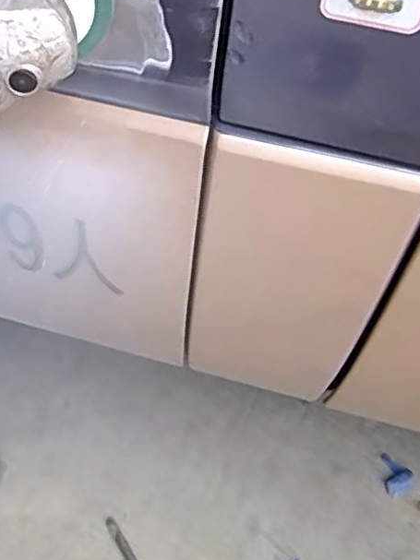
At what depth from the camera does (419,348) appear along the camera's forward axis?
896 millimetres

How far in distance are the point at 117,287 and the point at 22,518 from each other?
19.89 inches

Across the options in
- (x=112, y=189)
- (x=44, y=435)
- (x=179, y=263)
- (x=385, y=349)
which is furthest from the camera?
(x=44, y=435)

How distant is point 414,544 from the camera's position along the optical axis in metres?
0.982

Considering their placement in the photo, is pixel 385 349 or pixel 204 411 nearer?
pixel 385 349

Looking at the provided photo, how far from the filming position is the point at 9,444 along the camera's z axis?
3.327 feet

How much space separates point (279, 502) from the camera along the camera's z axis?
1005 millimetres

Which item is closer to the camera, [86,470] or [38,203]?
[38,203]

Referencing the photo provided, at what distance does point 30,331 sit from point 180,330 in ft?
1.817

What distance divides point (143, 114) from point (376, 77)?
0.169m

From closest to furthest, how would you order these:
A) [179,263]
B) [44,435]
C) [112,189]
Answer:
[112,189]
[179,263]
[44,435]

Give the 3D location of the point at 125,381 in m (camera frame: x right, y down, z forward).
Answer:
(-0.148, 0.175, 1.074)

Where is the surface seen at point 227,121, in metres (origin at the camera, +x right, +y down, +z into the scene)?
(0.013, -0.118, 0.450)

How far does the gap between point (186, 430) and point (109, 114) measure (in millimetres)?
690

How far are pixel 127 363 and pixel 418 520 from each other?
20.71 inches

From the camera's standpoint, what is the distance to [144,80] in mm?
424

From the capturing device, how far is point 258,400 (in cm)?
110.4

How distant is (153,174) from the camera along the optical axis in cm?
49.2

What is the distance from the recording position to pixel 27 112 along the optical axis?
1.524 feet

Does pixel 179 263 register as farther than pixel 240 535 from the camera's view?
No

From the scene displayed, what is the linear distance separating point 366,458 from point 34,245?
70.8 cm

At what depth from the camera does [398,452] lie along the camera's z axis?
106.5cm

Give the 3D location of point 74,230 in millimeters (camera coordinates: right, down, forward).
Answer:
(-128, -47, 570)
